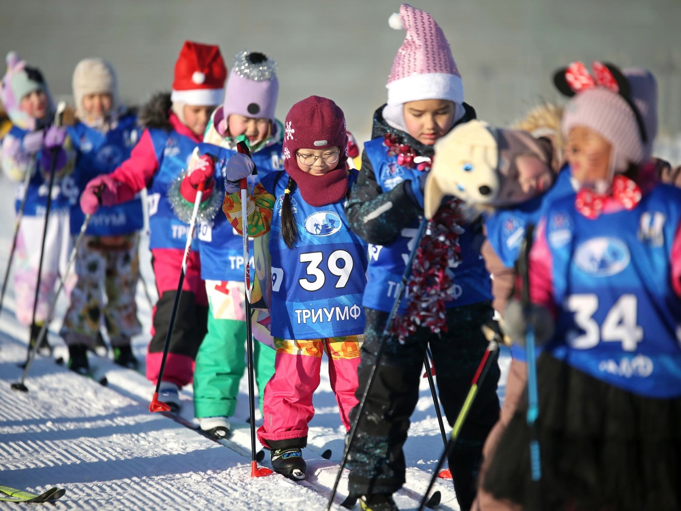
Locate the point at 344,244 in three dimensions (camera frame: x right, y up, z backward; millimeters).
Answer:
(18, 50, -7406)

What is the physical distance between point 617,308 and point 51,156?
8.58 metres

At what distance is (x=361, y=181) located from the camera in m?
6.43

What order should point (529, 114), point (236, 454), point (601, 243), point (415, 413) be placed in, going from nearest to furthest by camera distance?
point (601, 243) < point (529, 114) < point (236, 454) < point (415, 413)

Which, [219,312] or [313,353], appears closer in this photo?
[313,353]

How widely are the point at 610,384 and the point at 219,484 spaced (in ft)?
9.99

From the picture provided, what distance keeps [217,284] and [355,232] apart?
3.13 meters

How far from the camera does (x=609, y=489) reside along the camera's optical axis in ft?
14.9

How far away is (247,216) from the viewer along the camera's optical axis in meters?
7.66

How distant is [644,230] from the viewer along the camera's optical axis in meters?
4.59

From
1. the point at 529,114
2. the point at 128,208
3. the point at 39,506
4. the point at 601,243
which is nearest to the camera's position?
the point at 601,243

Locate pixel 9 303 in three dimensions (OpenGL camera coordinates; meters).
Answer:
(-3.49, -0.51, -16.75)

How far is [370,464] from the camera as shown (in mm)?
6230

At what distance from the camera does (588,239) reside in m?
4.67

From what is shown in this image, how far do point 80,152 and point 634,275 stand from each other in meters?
8.98

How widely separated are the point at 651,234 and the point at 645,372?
15.9 inches

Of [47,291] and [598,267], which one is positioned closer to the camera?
[598,267]

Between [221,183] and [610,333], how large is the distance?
5.34 meters

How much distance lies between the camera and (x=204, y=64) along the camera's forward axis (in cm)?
1083

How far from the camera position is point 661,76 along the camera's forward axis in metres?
29.9

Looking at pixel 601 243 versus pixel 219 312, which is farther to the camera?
pixel 219 312

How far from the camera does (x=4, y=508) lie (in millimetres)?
6676

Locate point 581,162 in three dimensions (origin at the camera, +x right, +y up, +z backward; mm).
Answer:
(716, 276, -4719)
